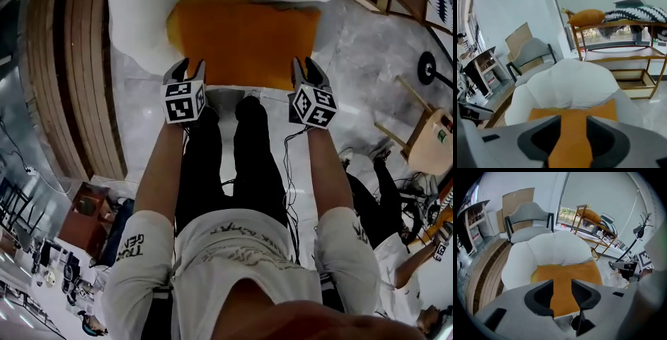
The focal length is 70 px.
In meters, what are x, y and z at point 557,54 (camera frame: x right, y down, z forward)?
(-0.063, -0.358, 0.842)

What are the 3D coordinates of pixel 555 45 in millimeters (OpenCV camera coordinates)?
(-80, -439, 778)

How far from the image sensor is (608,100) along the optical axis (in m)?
0.316

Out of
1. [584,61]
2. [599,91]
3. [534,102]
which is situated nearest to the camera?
[599,91]

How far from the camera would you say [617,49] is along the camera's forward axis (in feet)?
1.676

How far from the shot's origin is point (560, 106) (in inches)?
22.24

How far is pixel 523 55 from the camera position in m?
0.851

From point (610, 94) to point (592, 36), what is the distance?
2.784 ft

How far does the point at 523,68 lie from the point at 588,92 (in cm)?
122.2

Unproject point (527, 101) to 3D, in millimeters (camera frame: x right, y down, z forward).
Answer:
(-284, 141, 573)

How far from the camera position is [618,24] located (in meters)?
0.236

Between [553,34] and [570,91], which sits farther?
[553,34]

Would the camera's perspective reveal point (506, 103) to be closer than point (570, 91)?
No

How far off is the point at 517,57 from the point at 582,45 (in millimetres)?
868

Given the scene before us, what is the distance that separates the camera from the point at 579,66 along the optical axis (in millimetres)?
439

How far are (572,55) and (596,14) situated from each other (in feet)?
2.040

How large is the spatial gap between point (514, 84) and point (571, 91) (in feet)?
4.311

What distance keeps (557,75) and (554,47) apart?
46.1 centimetres

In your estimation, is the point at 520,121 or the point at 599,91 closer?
the point at 599,91

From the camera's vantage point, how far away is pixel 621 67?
2.044 ft

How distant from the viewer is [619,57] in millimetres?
352

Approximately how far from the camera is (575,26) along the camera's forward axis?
33.7 cm

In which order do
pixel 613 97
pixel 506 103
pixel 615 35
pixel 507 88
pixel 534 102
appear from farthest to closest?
pixel 507 88, pixel 506 103, pixel 615 35, pixel 534 102, pixel 613 97
